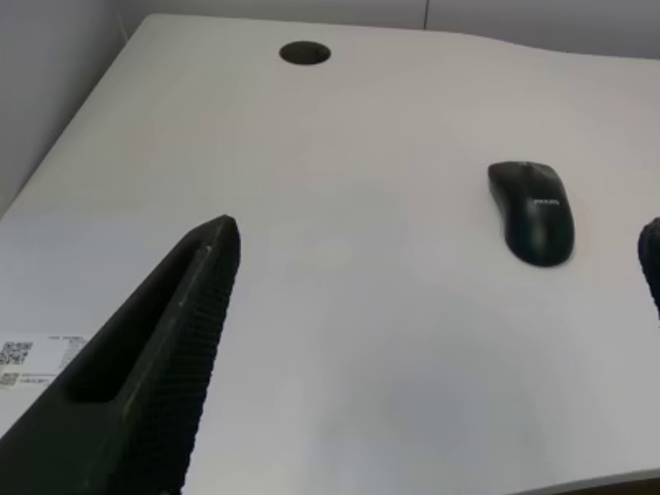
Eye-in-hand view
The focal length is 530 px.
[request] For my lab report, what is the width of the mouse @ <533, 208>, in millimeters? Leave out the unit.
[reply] 53
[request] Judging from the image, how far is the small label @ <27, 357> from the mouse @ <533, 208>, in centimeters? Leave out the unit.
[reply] 35.6
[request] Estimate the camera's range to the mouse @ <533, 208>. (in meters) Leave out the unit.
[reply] 0.411
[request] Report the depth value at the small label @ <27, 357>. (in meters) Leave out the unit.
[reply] 0.322
